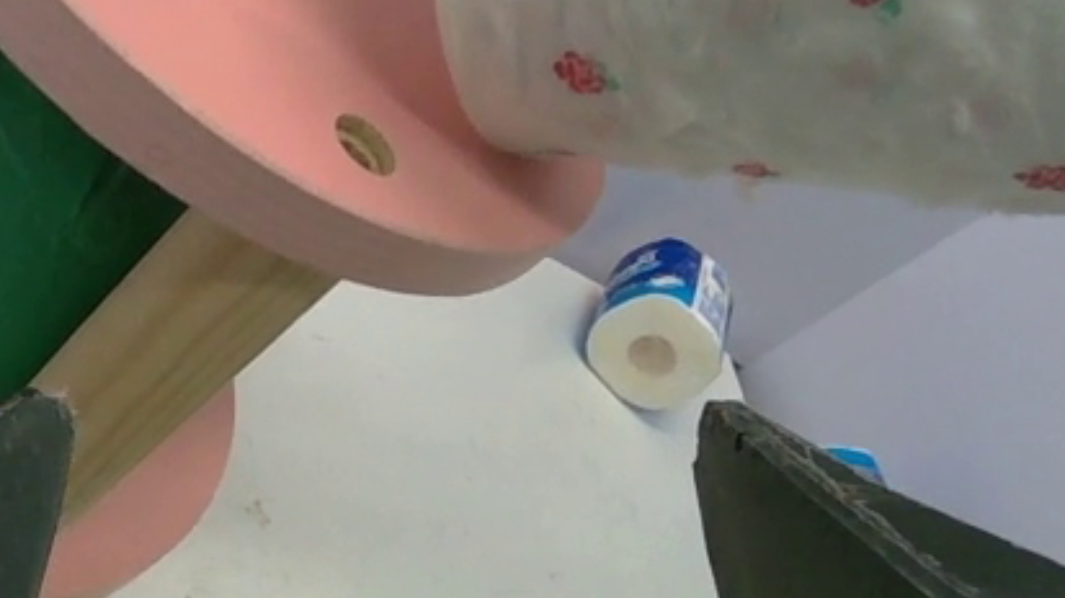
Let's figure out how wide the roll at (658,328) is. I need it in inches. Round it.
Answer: approx. 4 inches
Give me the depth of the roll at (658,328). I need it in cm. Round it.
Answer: approx. 91 centimeters
